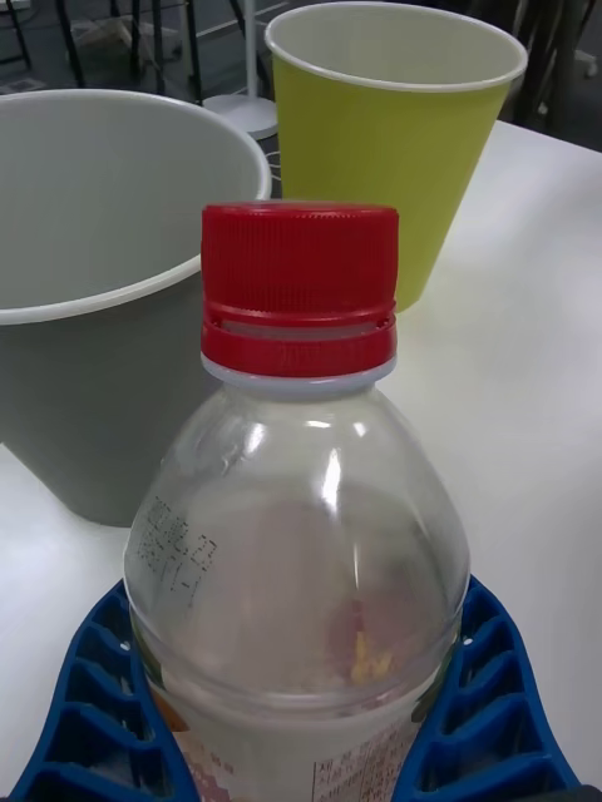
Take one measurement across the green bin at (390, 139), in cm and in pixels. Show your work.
True size ≈ 18.2 cm
Opposite edges: (275, 89), (469, 179)
Size in the image = sqrt((469 - 275)^2 + (179 - 89)^2) = 214 px
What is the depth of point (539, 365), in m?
0.49
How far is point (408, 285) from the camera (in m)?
0.50
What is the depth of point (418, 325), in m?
0.52
